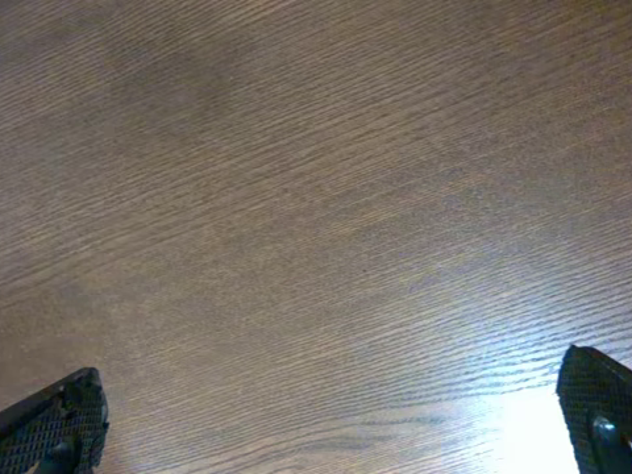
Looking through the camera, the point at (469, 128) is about 255 mm away.
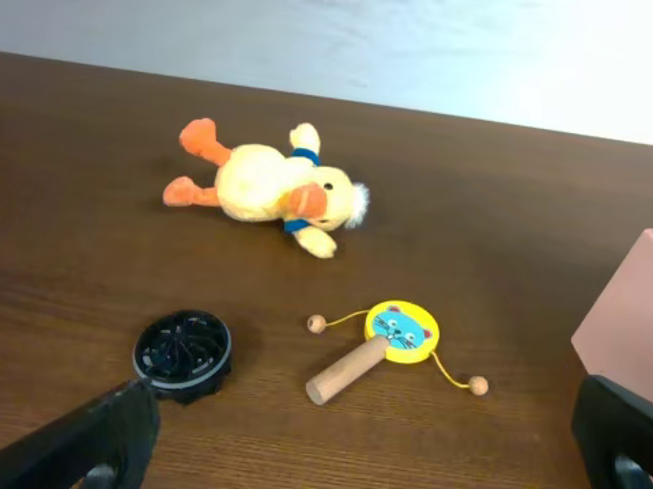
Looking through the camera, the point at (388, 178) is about 449 mm away.
